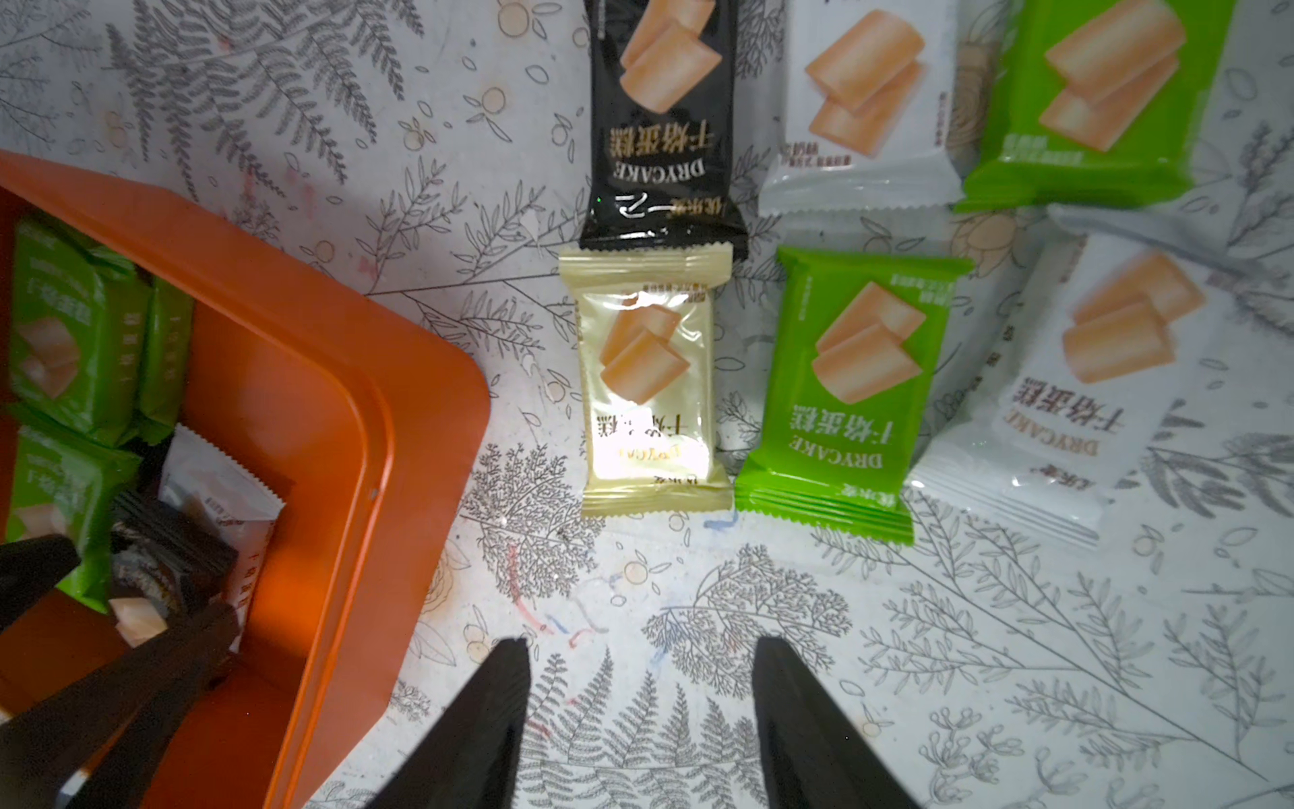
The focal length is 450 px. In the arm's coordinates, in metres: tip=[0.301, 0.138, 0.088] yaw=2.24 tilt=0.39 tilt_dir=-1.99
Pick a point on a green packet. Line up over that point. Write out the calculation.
Green packet: at (865, 307)
Going straight down, the gripper lands at: (681, 525)
Offset right in the picture ≈ 0.054 m
Offset up in the picture ≈ 0.072 m
Picture right, in the arm's axes = (cos(yaw), sin(yaw)) = (cos(2.24), sin(2.24)) = (-0.620, 0.784)
Picture up, in the arm's axes = (-sin(yaw), cos(yaw)) = (-0.784, -0.620)
Move = offset right · picture right + offset up · picture up = 0.054 · (-0.620, 0.784) + 0.072 · (-0.784, -0.620) = (-0.090, -0.002) m
New position = tip + move = (0.301, 0.138) + (-0.090, -0.002) = (0.211, 0.136) m
Distance to move = √((-0.090)² + (-0.002)²) = 0.090 m
Lined up before moving (within 0.02 m)? 0.090 ≥ 0.02, so no
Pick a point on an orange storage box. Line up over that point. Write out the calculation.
Orange storage box: at (366, 385)
Going straight down, the gripper lands at: (681, 525)
Offset right in the picture ≈ -0.079 m
Offset up in the picture ≈ 0.052 m
Picture right, in the arm's axes = (cos(yaw), sin(yaw)) = (cos(2.24), sin(2.24)) = (-0.620, 0.784)
Picture up, in the arm's axes = (-sin(yaw), cos(yaw)) = (-0.784, -0.620)
Move = offset right · picture right + offset up · picture up = -0.079 · (-0.620, 0.784) + 0.052 · (-0.784, -0.620) = (0.008, -0.094) m
New position = tip + move = (0.301, 0.138) + (0.008, -0.094) = (0.309, 0.044) m
Distance to move = √(0.008² + (-0.094)²) = 0.094 m
Lined up before moving (within 0.02 m)? 0.094 ≥ 0.02, so no
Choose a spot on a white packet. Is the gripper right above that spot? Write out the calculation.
White packet: at (869, 65)
Going straight down, the gripper lands at: (681, 525)
Offset right in the picture ≈ 0.052 m
Offset up in the picture ≈ 0.131 m
Picture right, in the arm's axes = (cos(yaw), sin(yaw)) = (cos(2.24), sin(2.24)) = (-0.620, 0.784)
Picture up, in the arm's axes = (-sin(yaw), cos(yaw)) = (-0.784, -0.620)
Move = offset right · picture right + offset up · picture up = 0.052 · (-0.620, 0.784) + 0.131 · (-0.784, -0.620) = (-0.135, -0.040) m
New position = tip + move = (0.301, 0.138) + (-0.135, -0.040) = (0.166, 0.098) m
Distance to move = √((-0.135)² + (-0.040)²) = 0.141 m
Lined up (within 0.02 m)? 0.141 ≥ 0.02, so no
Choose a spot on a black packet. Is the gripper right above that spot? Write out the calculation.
Black packet: at (662, 156)
Going straight down, the gripper lands at: (681, 525)
Offset right in the picture ≈ -0.005 m
Offset up in the picture ≈ 0.113 m
Picture right, in the arm's axes = (cos(yaw), sin(yaw)) = (cos(2.24), sin(2.24)) = (-0.620, 0.784)
Picture up, in the arm's axes = (-sin(yaw), cos(yaw)) = (-0.784, -0.620)
Move = offset right · picture right + offset up · picture up = -0.005 · (-0.620, 0.784) + 0.113 · (-0.784, -0.620) = (-0.085, -0.074) m
New position = tip + move = (0.301, 0.138) + (-0.085, -0.074) = (0.216, 0.064) m
Distance to move = √((-0.085)² + (-0.074)²) = 0.113 m
Lined up (within 0.02 m)? 0.113 ≥ 0.02, so no
